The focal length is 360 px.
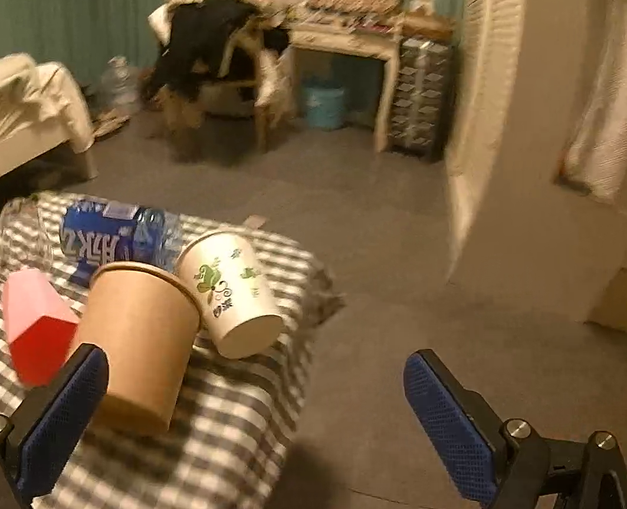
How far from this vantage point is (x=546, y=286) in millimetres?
1067

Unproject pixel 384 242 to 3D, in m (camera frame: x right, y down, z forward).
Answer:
(0.266, -0.044, 1.348)

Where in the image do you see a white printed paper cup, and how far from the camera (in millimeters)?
(231, 291), 252 millimeters

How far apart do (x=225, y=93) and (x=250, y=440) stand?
230.7 cm

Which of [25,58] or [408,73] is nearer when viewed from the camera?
[25,58]

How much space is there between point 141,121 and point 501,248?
7.726 feet

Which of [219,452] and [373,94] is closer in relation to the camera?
[219,452]

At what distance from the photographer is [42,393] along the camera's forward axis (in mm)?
68

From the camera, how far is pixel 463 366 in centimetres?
91.4

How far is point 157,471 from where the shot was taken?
0.186 meters

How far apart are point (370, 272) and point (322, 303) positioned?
81.5 centimetres

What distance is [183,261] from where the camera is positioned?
28.0 cm

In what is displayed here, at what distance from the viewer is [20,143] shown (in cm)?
103.4

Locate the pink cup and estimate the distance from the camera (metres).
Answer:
(37,321), 0.187 metres

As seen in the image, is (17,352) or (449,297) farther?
(449,297)

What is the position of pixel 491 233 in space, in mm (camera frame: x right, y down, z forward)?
(559, -61, 1044)

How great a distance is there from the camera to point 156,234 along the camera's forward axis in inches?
12.03

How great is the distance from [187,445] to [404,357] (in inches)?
31.62

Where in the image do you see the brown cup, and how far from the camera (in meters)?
[140,337], 0.191 meters

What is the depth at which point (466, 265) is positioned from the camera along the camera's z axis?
3.733ft
